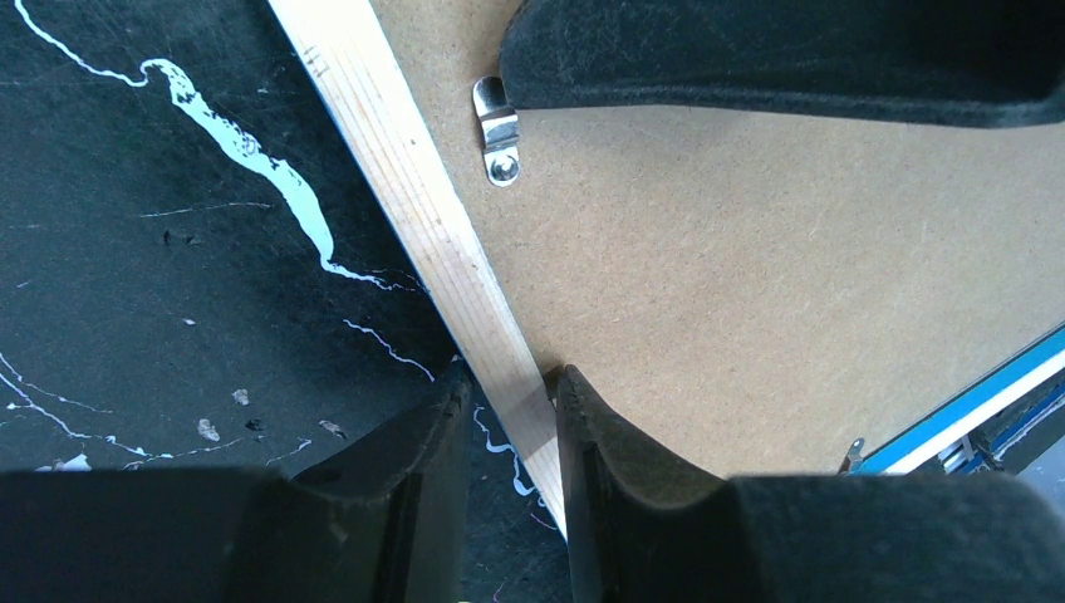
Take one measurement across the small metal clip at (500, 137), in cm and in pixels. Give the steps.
Real span ≈ 2.2 cm
Opposite edges: (489, 77), (509, 185)
Apparent span = √((509 - 489)² + (185 - 77)²) = 110 px
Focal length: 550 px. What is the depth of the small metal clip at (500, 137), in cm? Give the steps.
Depth = focal length × real span / apparent span = 550 × 2.2 / 110 = 11.0 cm
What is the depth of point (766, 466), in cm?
21.5
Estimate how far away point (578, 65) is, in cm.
9.1
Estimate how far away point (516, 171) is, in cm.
11.9
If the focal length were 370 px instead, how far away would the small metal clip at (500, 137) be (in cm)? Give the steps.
Depth = focal length × real span / apparent span = 370 × 2.2 / 110 = 7.4 cm
